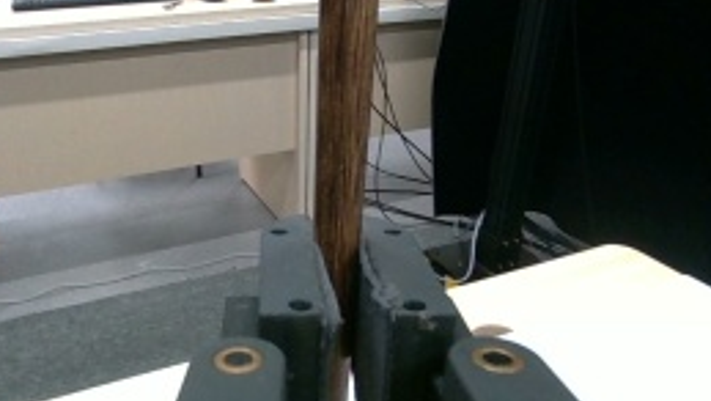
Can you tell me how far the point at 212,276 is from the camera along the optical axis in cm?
174.8

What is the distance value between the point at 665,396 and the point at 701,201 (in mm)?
1005

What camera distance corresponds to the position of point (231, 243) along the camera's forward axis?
6.306ft

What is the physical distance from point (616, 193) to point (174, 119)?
44.40 inches

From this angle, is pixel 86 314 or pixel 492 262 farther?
pixel 492 262

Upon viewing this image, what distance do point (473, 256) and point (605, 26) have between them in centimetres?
70.7

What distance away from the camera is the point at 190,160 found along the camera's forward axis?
1648 millimetres

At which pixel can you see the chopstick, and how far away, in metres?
(347, 100), 0.087 metres

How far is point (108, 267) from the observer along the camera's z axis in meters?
1.755

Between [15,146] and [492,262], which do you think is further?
[492,262]

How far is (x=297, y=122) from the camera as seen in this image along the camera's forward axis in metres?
1.771

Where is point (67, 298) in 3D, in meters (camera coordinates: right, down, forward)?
(-0.821, 0.277, 1.598)

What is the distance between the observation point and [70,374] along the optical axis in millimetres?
1326

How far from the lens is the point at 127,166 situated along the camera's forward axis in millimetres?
1558

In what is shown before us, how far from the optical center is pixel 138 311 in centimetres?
156.8

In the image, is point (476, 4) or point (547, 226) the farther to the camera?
point (547, 226)

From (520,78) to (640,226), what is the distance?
0.453 meters

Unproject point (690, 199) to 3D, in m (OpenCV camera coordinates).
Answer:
(0.706, -0.001, 1.360)
